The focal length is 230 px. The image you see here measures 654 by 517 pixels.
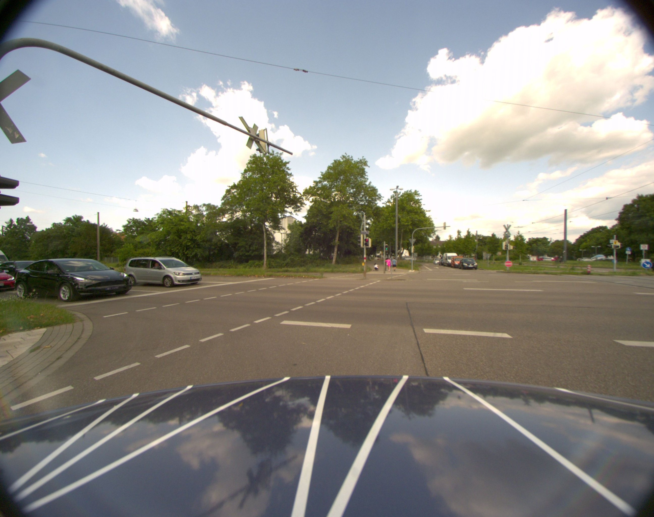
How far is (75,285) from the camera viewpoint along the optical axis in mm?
8539

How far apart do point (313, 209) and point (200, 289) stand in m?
17.1

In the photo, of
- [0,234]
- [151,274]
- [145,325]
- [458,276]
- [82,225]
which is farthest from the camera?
[0,234]

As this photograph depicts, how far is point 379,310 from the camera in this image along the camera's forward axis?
23.1 ft

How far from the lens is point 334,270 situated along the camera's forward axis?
24659mm

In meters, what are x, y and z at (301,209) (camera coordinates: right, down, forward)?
(-3.54, -6.75, 30.08)

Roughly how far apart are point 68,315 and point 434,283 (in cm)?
1579

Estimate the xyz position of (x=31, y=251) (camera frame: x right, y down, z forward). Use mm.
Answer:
(-77034, -2570, 59656)

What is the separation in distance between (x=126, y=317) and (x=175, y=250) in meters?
29.3

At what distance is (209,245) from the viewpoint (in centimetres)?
3226

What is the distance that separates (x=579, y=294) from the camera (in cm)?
949

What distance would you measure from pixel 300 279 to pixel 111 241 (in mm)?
57282

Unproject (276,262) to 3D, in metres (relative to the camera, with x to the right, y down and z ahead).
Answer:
(-7.24, 0.28, 32.26)

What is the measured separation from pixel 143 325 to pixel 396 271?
2416 centimetres

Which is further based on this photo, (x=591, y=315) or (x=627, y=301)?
(x=627, y=301)

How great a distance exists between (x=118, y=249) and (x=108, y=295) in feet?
155

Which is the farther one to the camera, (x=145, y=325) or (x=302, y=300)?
(x=302, y=300)

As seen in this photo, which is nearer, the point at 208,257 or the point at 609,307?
the point at 609,307

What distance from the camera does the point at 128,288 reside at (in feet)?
32.1

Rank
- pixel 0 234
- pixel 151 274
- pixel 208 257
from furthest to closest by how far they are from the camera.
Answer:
pixel 0 234 > pixel 208 257 > pixel 151 274

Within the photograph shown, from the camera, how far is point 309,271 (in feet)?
83.3

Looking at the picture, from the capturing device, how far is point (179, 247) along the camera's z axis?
31.0 meters

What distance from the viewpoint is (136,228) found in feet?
203
